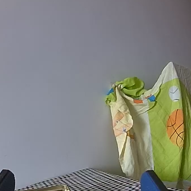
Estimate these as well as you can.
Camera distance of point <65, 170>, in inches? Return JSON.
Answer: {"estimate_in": 20.8}
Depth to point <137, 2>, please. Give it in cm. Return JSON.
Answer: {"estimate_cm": 100.4}
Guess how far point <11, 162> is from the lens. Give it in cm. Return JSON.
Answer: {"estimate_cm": 42.6}
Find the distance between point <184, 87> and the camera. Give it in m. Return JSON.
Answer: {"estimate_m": 0.693}
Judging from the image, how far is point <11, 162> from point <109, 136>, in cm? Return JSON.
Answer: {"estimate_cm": 37.8}
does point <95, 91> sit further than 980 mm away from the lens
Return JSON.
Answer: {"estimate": false}
